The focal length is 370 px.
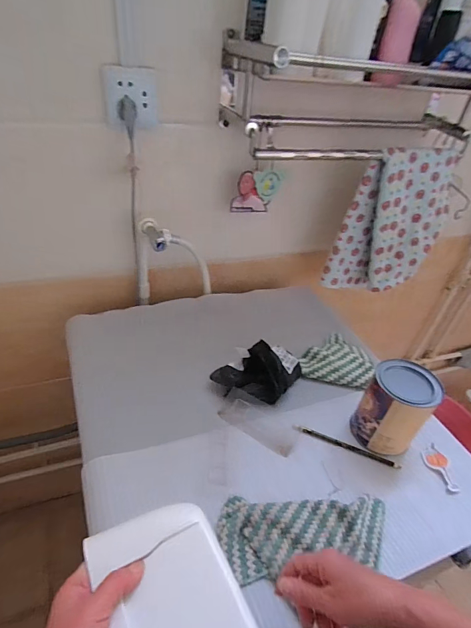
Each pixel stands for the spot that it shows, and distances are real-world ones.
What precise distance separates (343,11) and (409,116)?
40.9cm

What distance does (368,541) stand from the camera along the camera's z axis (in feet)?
1.506

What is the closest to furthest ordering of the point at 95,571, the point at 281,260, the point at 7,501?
1. the point at 95,571
2. the point at 281,260
3. the point at 7,501

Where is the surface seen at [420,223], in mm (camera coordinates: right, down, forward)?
(421, -196, 883)

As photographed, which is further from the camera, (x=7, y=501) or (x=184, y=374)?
(x=7, y=501)

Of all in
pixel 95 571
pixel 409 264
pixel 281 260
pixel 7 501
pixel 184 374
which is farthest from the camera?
pixel 7 501

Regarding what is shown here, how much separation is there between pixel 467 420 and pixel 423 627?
1548mm

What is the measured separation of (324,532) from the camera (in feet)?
1.495

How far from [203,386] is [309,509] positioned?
0.263 m

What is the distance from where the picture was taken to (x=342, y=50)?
2.080 feet

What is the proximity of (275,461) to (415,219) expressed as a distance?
2.113ft

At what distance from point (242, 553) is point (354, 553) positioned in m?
0.146

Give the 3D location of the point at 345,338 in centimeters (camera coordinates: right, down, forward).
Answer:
(23.5, 6.0, 79.9)

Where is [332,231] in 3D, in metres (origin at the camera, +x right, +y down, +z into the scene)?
(0.249, -0.202, 0.988)

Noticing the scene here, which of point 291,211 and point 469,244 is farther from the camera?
point 469,244

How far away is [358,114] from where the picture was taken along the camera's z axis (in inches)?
38.14

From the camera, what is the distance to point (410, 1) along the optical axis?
2.325ft

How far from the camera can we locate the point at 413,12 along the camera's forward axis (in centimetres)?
71.4

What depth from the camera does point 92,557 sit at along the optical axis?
0.290 metres

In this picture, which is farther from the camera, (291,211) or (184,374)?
(291,211)

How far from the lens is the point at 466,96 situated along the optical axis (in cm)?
83.4

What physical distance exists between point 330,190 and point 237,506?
75.3 centimetres

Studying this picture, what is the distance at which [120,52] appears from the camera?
2.119 ft
